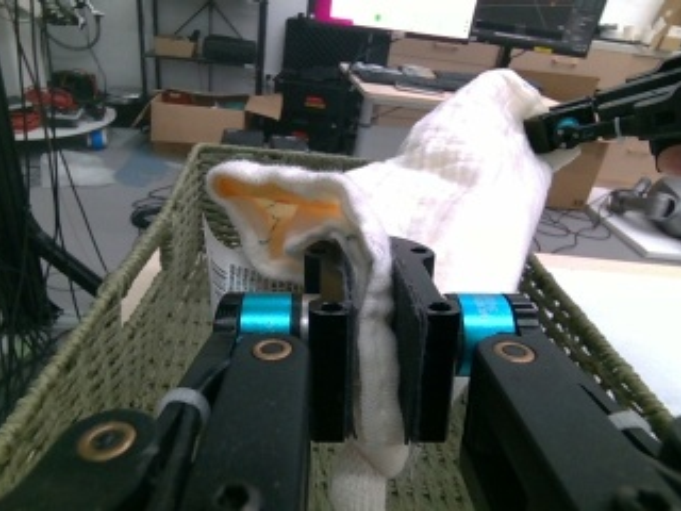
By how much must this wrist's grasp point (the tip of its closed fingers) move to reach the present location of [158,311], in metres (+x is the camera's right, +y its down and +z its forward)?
(-0.137, 0.033, 0.216)

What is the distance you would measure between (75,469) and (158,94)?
9.385 ft

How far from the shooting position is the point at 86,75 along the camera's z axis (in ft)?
8.597

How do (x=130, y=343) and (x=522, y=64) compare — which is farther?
(x=522, y=64)

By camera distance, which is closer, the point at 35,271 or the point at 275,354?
the point at 275,354

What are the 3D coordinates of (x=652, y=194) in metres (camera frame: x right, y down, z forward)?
(1.590, -0.310, 2.418)

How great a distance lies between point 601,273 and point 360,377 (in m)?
0.581

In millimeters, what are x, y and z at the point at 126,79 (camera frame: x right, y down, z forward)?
(-1352, -1109, 2846)

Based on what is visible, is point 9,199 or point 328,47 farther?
point 328,47

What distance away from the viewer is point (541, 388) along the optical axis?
0.062 m

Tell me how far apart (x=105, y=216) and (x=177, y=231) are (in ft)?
5.892

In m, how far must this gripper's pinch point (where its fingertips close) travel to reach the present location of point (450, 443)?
0.245

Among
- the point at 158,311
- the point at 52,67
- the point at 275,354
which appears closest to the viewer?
the point at 275,354

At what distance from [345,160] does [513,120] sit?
0.181 meters

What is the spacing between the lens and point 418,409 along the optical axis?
81 mm

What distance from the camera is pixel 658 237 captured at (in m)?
2.333

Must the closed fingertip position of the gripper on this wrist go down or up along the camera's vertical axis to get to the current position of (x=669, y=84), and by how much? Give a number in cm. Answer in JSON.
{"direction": "up", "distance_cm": 11.3}

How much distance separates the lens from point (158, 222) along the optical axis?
29.3 cm

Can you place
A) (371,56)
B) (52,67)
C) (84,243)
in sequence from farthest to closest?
(52,67)
(371,56)
(84,243)

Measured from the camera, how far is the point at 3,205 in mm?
1041

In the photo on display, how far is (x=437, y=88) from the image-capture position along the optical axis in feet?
5.549

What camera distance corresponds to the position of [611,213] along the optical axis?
99.48 inches

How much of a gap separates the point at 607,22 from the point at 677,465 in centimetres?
346.1

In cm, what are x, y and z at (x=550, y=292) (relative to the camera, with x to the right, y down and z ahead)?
(12.9, 2.3, 29.1)

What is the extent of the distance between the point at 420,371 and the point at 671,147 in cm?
29.1

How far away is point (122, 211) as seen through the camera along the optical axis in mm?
1965

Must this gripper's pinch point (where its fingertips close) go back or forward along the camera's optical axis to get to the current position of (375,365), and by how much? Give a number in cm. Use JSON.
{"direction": "back", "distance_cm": 2.4}
